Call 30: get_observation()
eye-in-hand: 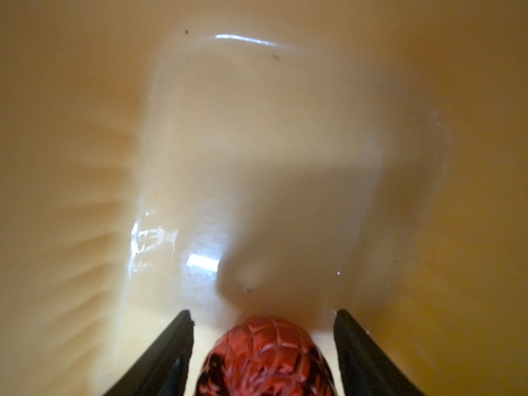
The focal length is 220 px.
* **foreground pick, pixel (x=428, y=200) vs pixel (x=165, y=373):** pixel (x=165, y=373)
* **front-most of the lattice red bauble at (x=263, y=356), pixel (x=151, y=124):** lattice red bauble at (x=263, y=356)
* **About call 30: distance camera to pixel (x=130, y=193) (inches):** 4.6
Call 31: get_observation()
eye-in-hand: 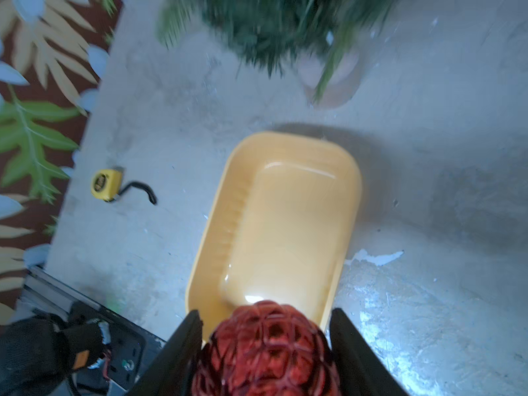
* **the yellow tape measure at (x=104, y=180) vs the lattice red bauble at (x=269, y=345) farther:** yellow tape measure
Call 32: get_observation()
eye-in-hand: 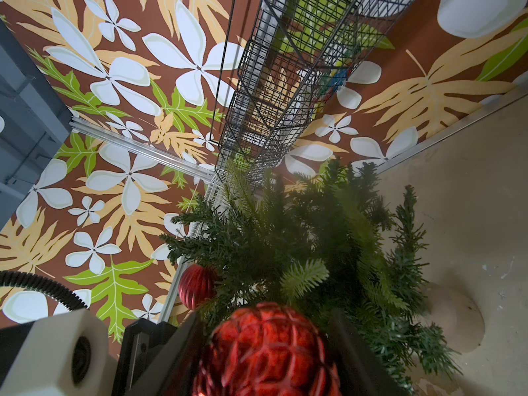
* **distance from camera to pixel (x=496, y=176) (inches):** 13.0
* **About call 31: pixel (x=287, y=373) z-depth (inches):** 2.7
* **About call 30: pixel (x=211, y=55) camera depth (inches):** 4.1
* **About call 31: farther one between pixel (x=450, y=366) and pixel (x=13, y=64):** pixel (x=13, y=64)
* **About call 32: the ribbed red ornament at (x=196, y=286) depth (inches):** 10.8
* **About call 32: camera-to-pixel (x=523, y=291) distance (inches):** 10.4
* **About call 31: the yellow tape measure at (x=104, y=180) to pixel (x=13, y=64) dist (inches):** 12.3
